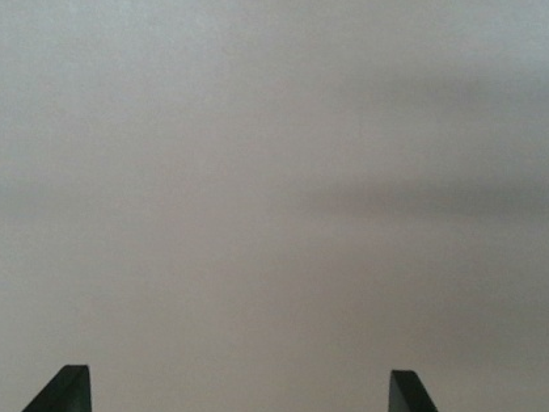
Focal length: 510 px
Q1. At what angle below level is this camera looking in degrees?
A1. 73 deg

